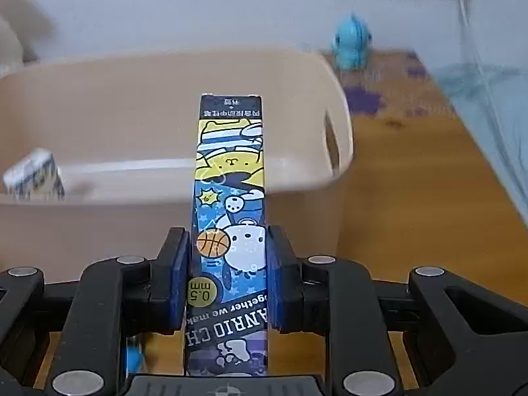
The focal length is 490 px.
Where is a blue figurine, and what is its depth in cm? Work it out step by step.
Position in the image: (352, 43)
Endpoints: (344, 71), (358, 17)
Size in the image = sqrt((358 - 344)^2 + (71 - 17)^2) = 56 px
Physical size ≈ 7.6 cm
Distance from the camera = focal length * physical size / size in the image = 490 * 7.6 / 56 = 66.5 cm
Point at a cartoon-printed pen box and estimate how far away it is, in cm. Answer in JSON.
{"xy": [230, 191], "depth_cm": 14.3}
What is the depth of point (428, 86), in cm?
59.2
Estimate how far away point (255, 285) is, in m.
0.121
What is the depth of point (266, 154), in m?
0.458
